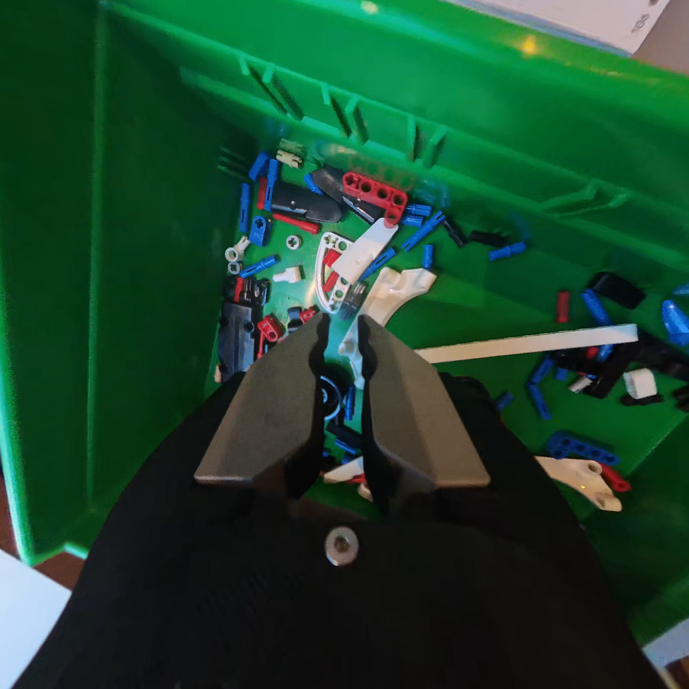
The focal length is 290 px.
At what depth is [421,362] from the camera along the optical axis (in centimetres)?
9.9

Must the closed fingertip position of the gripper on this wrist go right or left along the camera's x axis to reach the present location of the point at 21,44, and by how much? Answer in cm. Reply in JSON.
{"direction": "left", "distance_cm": 7.4}

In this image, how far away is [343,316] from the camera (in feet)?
0.544

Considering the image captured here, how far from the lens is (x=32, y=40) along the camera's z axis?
0.067 metres

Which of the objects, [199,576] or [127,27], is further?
[127,27]

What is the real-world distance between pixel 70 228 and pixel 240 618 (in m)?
0.115

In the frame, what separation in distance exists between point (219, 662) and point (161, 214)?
136 millimetres

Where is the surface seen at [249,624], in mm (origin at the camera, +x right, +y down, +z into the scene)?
(-14, 40, 41)

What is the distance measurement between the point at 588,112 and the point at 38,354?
0.524 feet

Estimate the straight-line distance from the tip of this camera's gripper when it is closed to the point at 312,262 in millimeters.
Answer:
38

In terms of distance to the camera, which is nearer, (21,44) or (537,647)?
(537,647)

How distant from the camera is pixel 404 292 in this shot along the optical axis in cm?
15.2

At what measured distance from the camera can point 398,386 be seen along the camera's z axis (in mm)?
89

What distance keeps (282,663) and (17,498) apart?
14.0 cm

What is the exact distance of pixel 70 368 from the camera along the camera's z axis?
0.359 ft

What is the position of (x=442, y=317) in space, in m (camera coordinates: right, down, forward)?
(0.054, -0.015, 0.158)

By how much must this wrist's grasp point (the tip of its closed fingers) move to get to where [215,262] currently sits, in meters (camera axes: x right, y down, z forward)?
(-0.071, -0.030, 0.006)

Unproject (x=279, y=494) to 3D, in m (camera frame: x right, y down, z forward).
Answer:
(-0.014, 0.032, 0.062)

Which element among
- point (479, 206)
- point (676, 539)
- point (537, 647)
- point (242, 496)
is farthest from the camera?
point (676, 539)

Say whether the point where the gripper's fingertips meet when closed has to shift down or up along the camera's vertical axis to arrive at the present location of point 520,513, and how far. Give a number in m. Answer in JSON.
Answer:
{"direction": "down", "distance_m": 0.049}

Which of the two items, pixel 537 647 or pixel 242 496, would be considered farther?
pixel 242 496

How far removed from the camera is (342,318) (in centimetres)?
16.6

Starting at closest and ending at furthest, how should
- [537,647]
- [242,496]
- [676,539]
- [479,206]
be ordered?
1. [537,647]
2. [242,496]
3. [479,206]
4. [676,539]

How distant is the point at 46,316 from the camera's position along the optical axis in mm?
95

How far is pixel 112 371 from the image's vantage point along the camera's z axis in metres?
0.126

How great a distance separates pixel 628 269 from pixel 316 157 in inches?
5.51

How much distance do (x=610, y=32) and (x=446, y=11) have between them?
0.382 feet
